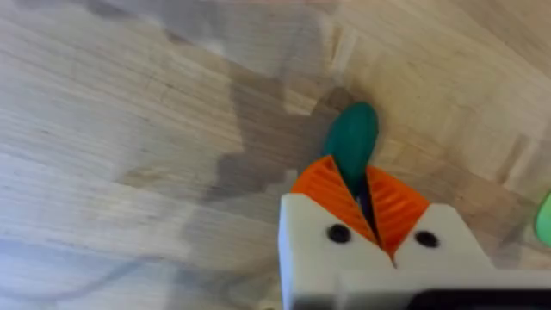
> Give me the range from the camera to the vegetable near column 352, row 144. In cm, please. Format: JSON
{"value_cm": 19.5}
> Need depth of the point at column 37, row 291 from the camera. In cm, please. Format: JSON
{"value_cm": 19.7}
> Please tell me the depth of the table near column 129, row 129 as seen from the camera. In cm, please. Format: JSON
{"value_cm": 17.7}
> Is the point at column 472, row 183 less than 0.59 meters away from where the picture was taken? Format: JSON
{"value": true}
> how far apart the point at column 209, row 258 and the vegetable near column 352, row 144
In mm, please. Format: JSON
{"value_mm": 127}
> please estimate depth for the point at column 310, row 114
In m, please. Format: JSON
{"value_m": 0.204}
